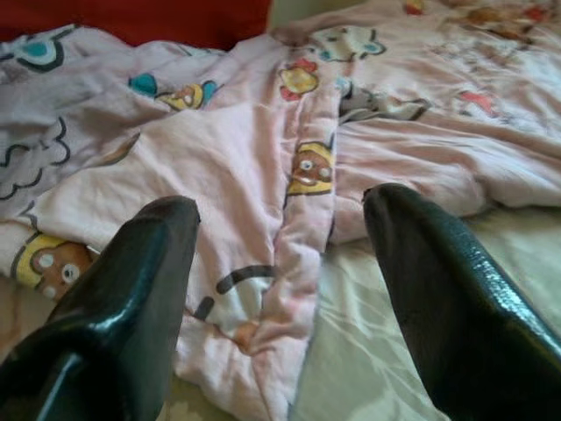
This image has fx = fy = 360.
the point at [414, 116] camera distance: 19.1 in.
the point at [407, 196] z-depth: 3.3 in.
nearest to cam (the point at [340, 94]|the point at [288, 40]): The point at [340, 94].
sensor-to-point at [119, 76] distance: 17.7 in.
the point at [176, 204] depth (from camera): 3.5 in.
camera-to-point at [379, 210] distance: 3.7 in.
